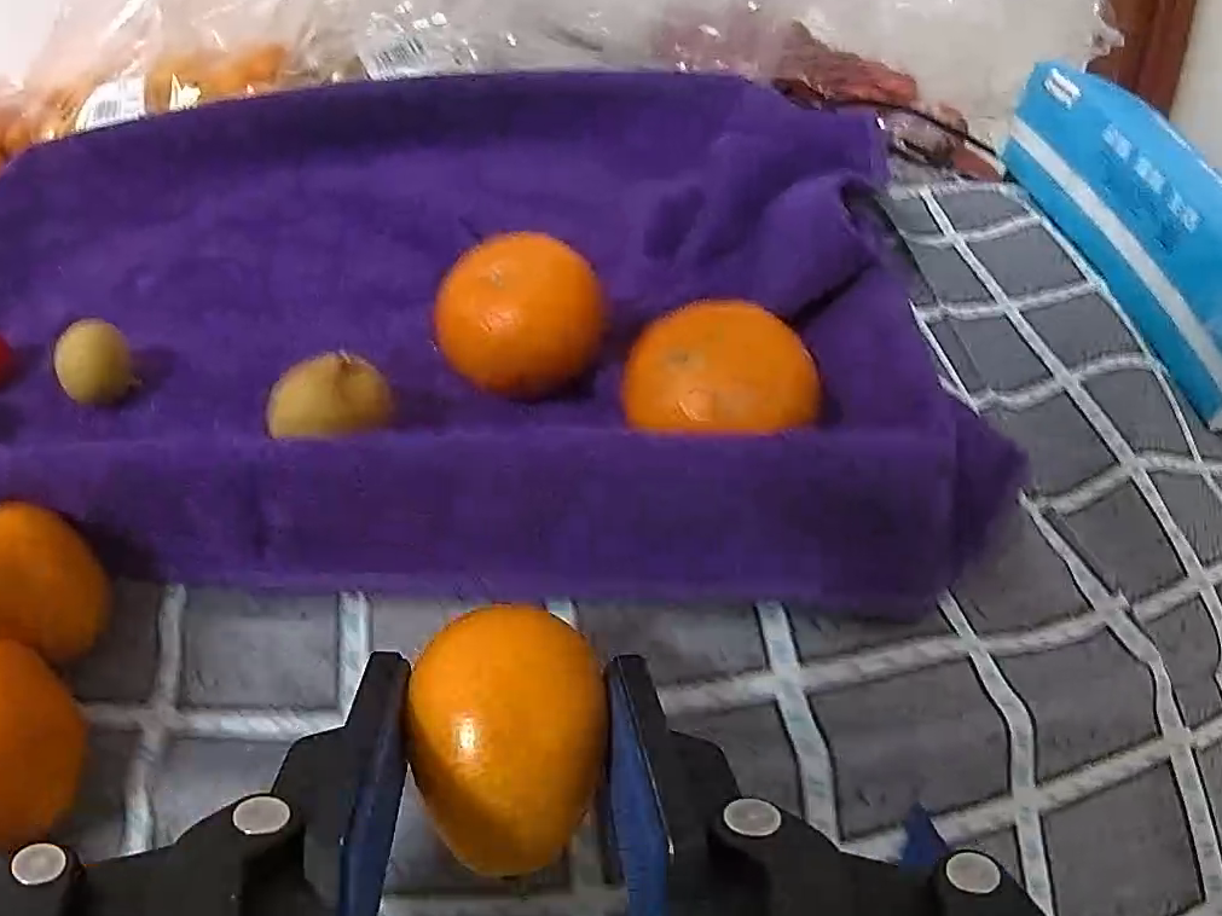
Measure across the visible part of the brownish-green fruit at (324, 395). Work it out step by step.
Actual size ≈ 2.7 cm
Opposite edges: (269, 397), (390, 394)
Size in pixels = √((390 - 269)² + (397 - 394)²) = 121 px
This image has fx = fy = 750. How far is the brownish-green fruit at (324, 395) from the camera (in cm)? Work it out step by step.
Depth = focal length · actual size / size in pixels = 750 · 2.7 / 121 = 16.7 cm
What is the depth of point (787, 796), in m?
0.117
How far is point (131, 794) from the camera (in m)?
0.126
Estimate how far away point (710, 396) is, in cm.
14.1
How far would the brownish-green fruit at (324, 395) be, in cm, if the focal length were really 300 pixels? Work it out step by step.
Depth = focal length · actual size / size in pixels = 300 · 2.7 / 121 = 6.7 cm
